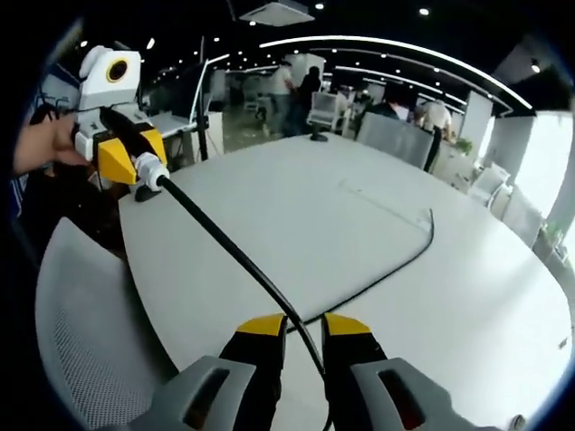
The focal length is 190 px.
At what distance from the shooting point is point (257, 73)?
4282mm

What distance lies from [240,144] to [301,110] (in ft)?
4.066

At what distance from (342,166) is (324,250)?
1.503 feet

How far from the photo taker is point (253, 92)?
4.269m

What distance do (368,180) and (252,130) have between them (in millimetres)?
3869

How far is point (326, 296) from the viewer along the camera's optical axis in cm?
27.3

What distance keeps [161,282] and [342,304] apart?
300 millimetres

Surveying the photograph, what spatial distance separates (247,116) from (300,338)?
199.97 inches

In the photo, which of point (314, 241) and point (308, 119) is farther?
point (308, 119)

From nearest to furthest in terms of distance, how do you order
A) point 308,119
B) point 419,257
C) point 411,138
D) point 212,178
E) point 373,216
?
point 419,257 < point 373,216 < point 212,178 < point 411,138 < point 308,119

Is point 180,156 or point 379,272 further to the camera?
point 180,156

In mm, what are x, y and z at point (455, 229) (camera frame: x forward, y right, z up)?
(437, 539, -40)

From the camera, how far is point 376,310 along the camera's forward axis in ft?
0.828

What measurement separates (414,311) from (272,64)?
6155mm

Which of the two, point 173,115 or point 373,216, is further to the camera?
point 173,115

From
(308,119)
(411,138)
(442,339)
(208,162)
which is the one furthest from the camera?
(308,119)

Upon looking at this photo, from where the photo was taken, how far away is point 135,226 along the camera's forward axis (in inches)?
13.99

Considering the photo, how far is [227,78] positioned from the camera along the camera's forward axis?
402.4 cm

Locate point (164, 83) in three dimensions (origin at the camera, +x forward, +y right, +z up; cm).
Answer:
(303.8, -299.0, 316.8)

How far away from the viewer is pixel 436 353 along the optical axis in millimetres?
172

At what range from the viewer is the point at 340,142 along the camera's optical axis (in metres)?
0.998

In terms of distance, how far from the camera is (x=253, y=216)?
16.39 inches

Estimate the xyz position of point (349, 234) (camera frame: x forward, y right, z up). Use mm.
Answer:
(390, 132, -41)
